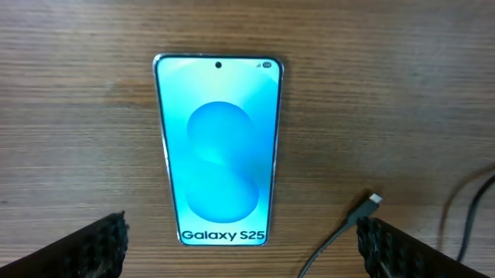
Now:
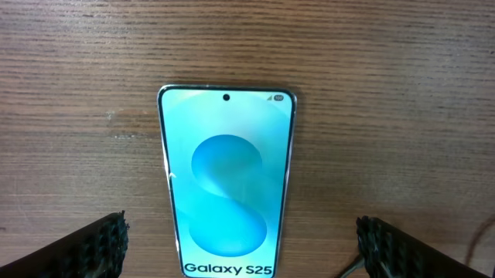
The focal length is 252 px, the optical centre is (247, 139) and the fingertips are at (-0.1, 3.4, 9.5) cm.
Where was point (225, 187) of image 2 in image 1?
[220, 154]
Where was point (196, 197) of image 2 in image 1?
[193, 165]
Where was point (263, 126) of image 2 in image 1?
[253, 92]
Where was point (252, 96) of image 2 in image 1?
[242, 64]
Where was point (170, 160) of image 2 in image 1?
[166, 128]
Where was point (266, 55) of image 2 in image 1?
[255, 26]
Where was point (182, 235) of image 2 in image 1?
[179, 203]
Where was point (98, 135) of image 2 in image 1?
[97, 106]
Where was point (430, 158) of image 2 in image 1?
[406, 124]
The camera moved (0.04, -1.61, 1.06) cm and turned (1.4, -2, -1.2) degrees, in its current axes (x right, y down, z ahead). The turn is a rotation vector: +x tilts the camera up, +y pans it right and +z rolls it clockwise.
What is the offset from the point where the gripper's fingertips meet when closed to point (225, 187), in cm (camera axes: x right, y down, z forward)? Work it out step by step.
In image 1: (220, 154)
Lens distortion: small
With the camera's turn undone = (220, 154) rotated by (-1.4, 2, 1.2) degrees = (228, 160)
Disparity in y = 160 - 187 = -27 px
Pixels from centre = 160 - 139 = 21 px
Depth = (focal length * move down - pixels from centre * move ahead) / disparity = (252 * (-1.61) - 21 * 1.06) / (-27) = (-405.72 - 22.26) / (-27) = -427.98 / (-27) = 15.9 cm
Right of the camera = (x - centre x) * depth / focal length = (225 - 247) * 15.9 / 252 = -1.4 cm
Down from the camera = (y - centre y) * depth / focal length = (187 - 139) * 15.9 / 252 = 3.0 cm
Offset = (right, down, depth) - fingertips = (-1.4, 3.0, 15.9) - (-0.1, 3.4, 9.5) = (-1.3, -0.4, 6.4) cm
Between the fingers? no
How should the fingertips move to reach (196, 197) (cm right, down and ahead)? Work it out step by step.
In image 1: (193, 165)
Lens distortion: small
With the camera's turn undone = (193, 165) rotated by (-1.4, 2, 1.2) degrees = (201, 170)
Disparity in y = 170 - 197 = -27 px
Pixels from centre = 170 - 139 = 31 px
Depth = (focal length * move down - pixels from centre * move ahead) / disparity = (252 * (-1.61) - 31 * 1.06) / (-27) = (-405.72 - 32.86) / (-27) = -438.58 / (-27) = 16.2 cm
Right of the camera = (x - centre x) * depth / focal length = (196 - 247) * 16.2 / 252 = -3.3 cm
Down from the camera = (y - centre y) * depth / focal length = (197 - 139) * 16.2 / 252 = 3.7 cm
Offset = (right, down, depth) - fingertips = (-3.3, 3.7, 16.2) - (-0.1, 3.4, 9.5) = (-3.2, 0.3, 6.7) cm
Between the fingers? no
